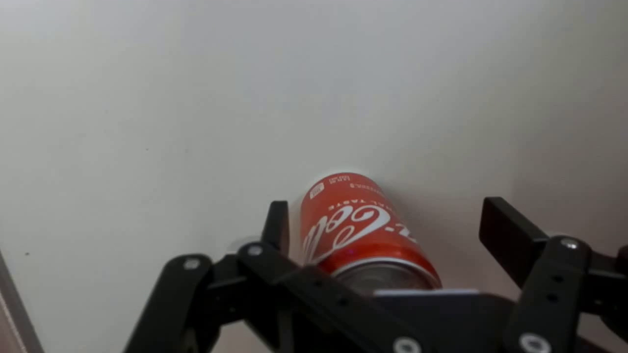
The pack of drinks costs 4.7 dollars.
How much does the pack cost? 4.7 dollars
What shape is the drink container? It is a cylinder.
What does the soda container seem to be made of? Thin metal, likely aluminum
Distance, the spot at [508, 48] to the can @ [351, 216]? Use cm. 14.4 cm
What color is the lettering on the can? White
